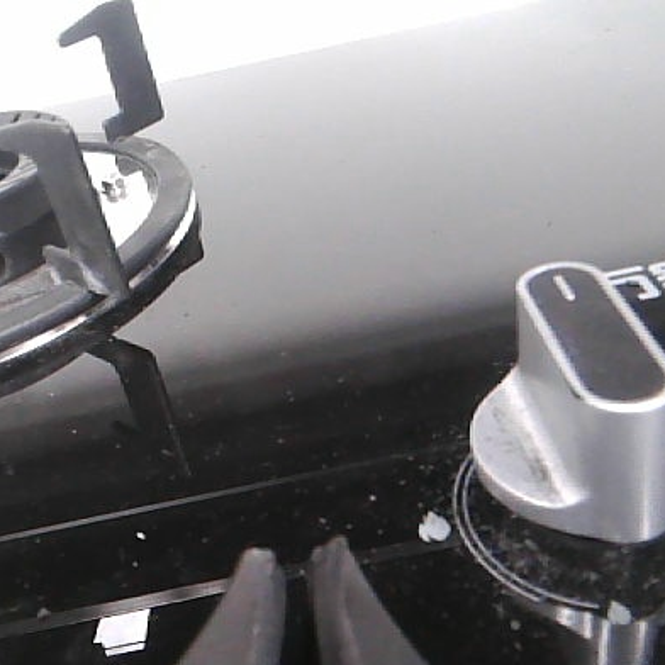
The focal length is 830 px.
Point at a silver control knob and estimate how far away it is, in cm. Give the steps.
Location: (594, 445)
Edge pixels: (519, 347), (662, 534)
Apparent size = √((662 − 519)² + (534 − 347)²) = 235 px
Actual size ≈ 4.0 cm
Distance = focal length × actual size / apparent size = 830 × 4.0 / 235 = 14.1 cm
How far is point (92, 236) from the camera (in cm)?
24.1
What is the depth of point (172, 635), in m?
0.15
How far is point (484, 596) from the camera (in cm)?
14.4
